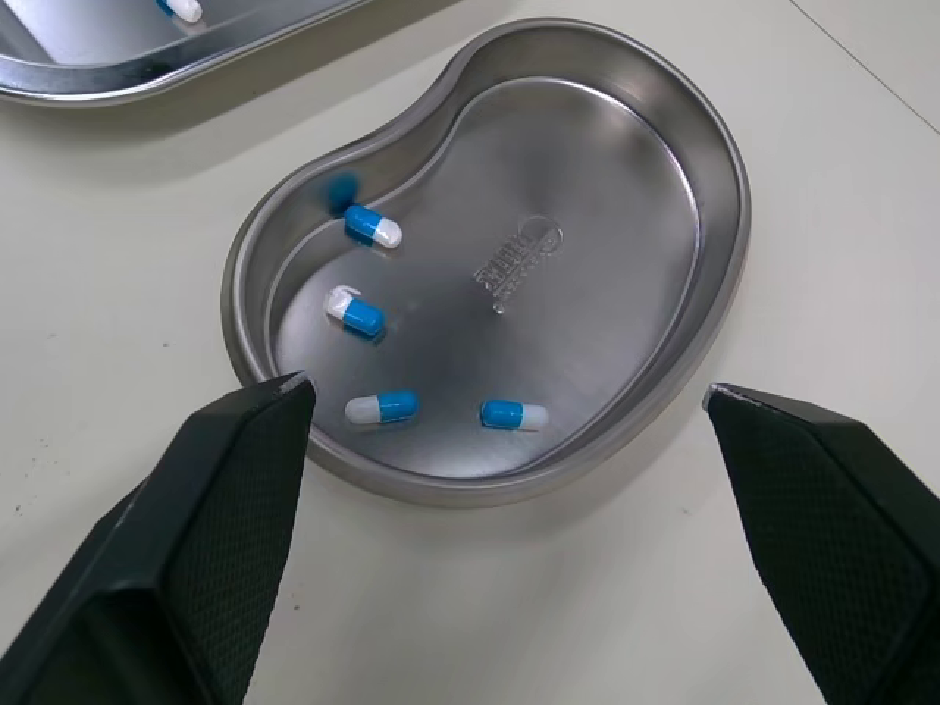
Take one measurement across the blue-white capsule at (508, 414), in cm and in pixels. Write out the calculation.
Real span ≈ 2.0 cm
Edge pixels: (480, 412), (549, 419)
Span in pixels = sqrt((549 - 480)^2 + (419 - 412)^2) = 69 px
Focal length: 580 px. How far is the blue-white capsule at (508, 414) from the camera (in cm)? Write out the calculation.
Distance from the camera = focal length * real span / span in pixels = 580 * 2.0 / 69 = 16.8 cm
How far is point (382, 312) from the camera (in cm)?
16.4
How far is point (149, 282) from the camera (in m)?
0.159
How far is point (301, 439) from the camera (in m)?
0.095
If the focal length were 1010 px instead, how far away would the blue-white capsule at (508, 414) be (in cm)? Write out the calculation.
Distance from the camera = focal length * real span / span in pixels = 1010 * 2.0 / 69 = 29.3 cm
